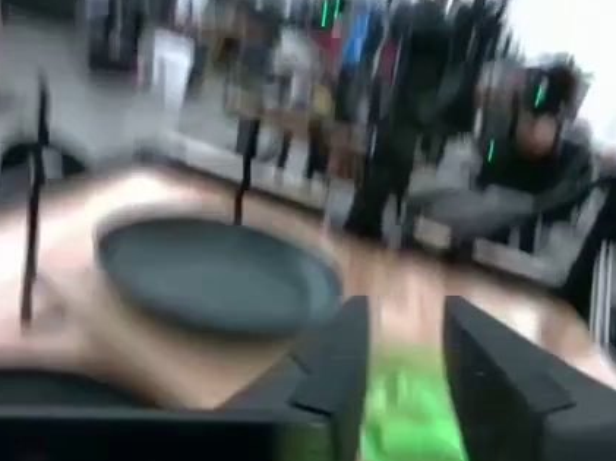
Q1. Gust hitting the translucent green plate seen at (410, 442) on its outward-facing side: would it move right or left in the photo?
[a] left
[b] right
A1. [a] left

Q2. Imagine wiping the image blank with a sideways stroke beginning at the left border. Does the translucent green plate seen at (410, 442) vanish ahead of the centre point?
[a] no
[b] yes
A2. [a] no

